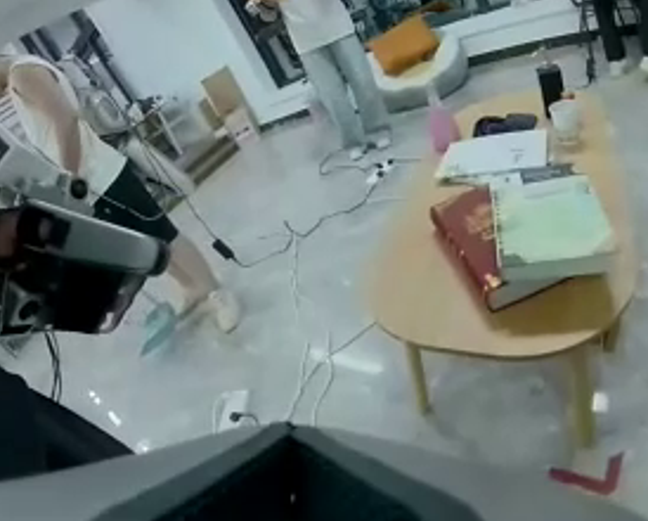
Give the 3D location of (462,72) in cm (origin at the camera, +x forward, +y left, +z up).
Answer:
(263.5, -113.7, 152.1)

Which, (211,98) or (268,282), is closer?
(268,282)

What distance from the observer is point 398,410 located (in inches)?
38.10

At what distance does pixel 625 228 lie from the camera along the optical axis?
520mm

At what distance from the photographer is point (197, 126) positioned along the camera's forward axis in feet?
15.683

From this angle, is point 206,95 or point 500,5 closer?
point 500,5

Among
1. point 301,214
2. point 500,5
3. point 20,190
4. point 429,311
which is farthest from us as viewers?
point 500,5

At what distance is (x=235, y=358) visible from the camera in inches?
56.74

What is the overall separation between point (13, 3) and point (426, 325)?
462.7 cm

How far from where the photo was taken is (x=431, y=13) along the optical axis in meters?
3.136

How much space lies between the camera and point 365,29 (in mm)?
3437

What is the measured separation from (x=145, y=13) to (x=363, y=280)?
4.835 meters

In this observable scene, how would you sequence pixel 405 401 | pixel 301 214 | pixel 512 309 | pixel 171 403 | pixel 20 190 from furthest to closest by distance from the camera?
1. pixel 301 214
2. pixel 171 403
3. pixel 405 401
4. pixel 512 309
5. pixel 20 190

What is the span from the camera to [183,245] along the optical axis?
1774 millimetres

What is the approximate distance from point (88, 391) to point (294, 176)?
2.074 meters

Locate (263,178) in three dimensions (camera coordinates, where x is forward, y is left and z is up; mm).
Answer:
(3071, 528, 721)

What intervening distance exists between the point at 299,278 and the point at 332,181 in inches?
36.95

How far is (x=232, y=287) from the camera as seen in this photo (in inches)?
74.52

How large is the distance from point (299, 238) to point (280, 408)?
1.042 metres

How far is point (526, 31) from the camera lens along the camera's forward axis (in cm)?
254.0

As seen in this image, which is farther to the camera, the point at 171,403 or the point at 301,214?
the point at 301,214

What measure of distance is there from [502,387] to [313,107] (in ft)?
11.341

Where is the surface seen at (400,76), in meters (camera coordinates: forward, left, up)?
(2.828, -0.666, 1.554)
